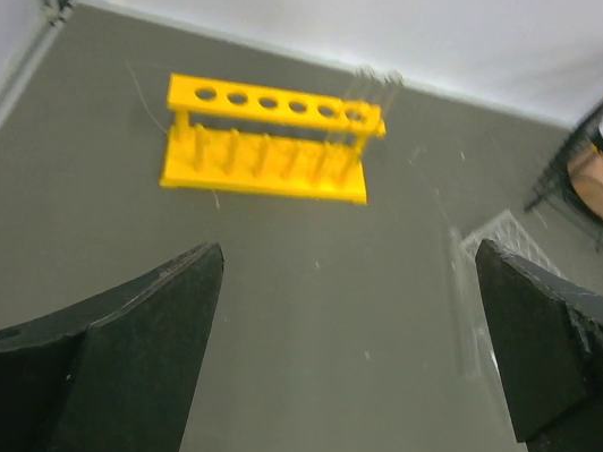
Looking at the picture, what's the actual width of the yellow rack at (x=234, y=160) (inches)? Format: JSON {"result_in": 4.5}
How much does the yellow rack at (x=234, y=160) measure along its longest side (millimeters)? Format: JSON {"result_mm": 213}
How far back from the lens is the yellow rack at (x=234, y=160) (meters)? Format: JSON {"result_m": 0.476}
